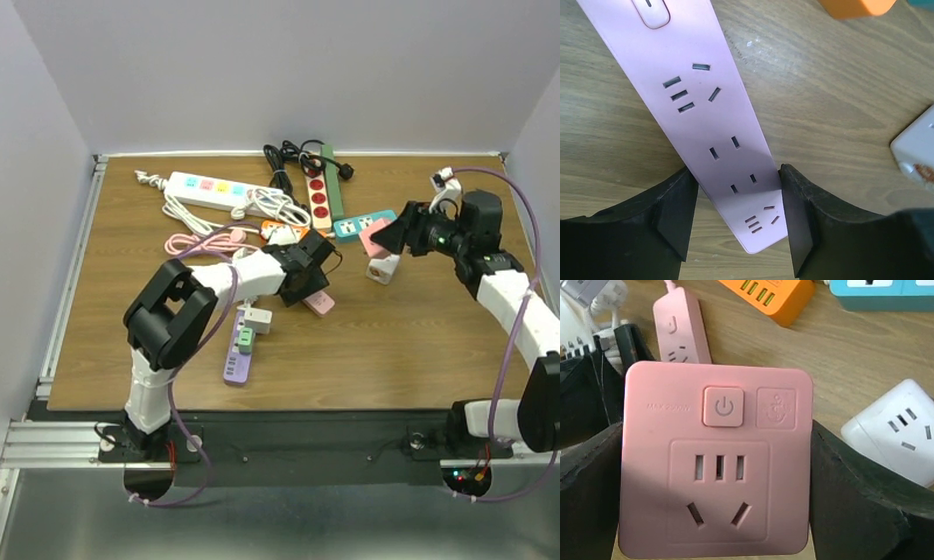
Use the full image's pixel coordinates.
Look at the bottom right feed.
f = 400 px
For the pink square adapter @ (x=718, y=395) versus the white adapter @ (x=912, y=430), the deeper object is the white adapter.
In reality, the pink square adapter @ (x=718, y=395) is 5.7cm wide.
